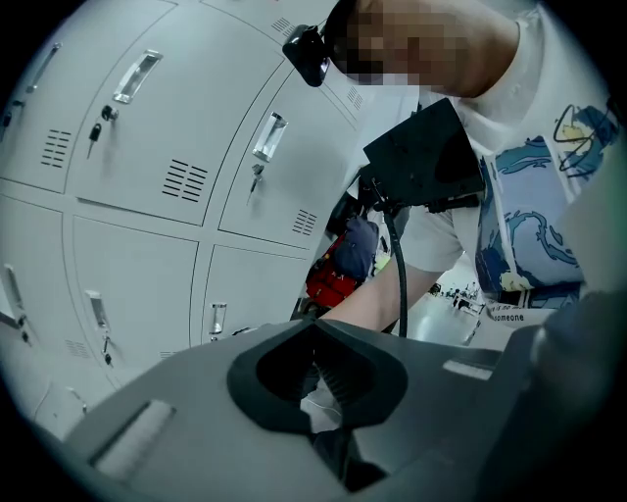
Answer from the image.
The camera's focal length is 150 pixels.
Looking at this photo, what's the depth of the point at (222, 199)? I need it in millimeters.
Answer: 242
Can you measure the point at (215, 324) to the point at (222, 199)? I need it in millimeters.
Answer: 313
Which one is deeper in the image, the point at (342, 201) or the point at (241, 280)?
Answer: point at (342, 201)
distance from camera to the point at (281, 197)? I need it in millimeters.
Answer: 317
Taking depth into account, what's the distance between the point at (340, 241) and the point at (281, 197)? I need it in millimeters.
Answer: 577
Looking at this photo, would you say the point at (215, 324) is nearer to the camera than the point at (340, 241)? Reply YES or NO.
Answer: YES.
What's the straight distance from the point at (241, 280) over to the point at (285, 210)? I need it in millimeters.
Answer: 197
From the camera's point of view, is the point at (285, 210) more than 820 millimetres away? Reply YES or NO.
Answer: NO.
